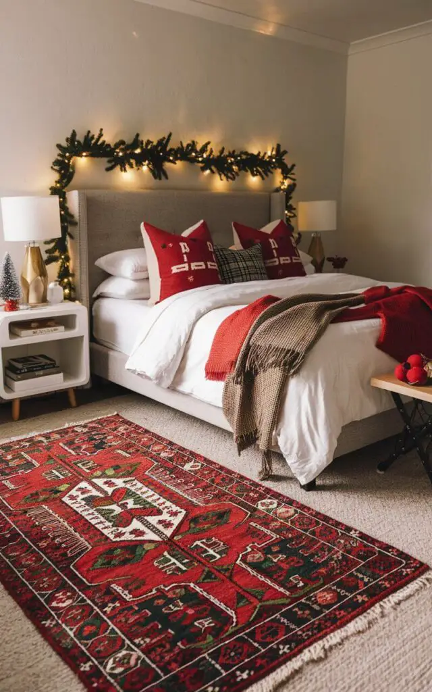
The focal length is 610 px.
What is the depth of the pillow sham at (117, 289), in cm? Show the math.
Edges: (96, 288), (149, 290)
Actual size: about 34.5 cm
Size in pixels = sqrt((149 - 96)^2 + (290 - 288)^2) = 53 px
Depth = focal length * actual size / size in pixels = 610 * 34.5 / 53 = 397.1 cm
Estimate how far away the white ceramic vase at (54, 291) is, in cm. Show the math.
Edges: (55, 281), (55, 304)
Actual size: about 14.0 cm
Size in pixels = 304 - 281 = 23 px
Depth = focal length * actual size / size in pixels = 610 * 14.0 / 23 = 371.3 cm
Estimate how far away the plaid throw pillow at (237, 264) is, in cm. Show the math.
Edges: (217, 264), (264, 264)
Actual size: about 31.7 cm
Size in pixels = 264 - 217 = 47 px
Depth = focal length * actual size / size in pixels = 610 * 31.7 / 47 = 411.4 cm
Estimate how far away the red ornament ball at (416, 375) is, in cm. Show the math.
Edges: (406, 376), (427, 376)
Actual size: about 8.7 cm
Size in pixels = 427 - 406 = 21 px
Depth = focal length * actual size / size in pixels = 610 * 8.7 / 21 = 252.7 cm
